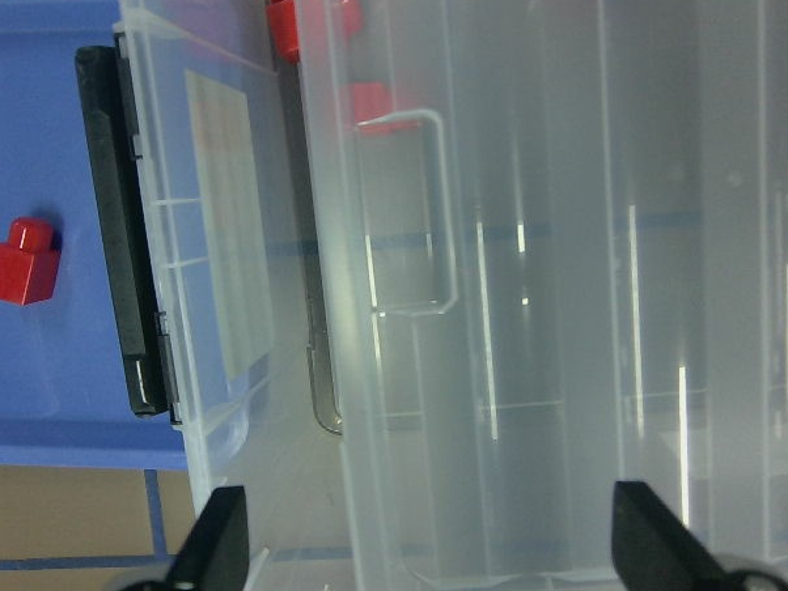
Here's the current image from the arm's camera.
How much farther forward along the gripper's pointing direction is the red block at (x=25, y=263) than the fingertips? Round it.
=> 10 inches
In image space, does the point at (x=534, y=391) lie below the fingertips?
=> no
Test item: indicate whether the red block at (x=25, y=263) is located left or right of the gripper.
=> left
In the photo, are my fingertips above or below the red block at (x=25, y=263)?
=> below
